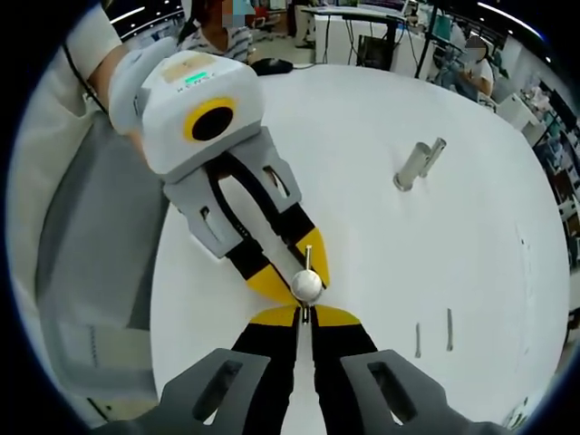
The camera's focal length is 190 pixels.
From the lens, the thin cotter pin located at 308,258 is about 12.4 cm away.
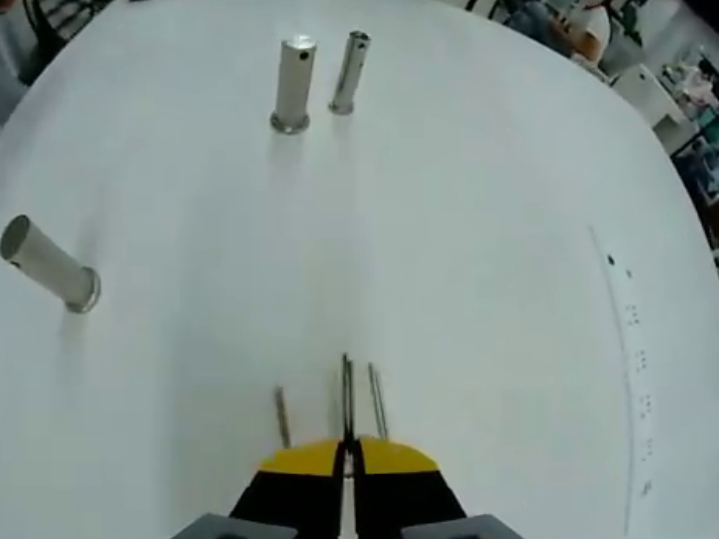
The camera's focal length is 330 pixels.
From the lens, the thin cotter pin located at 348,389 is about 14.5 cm away.
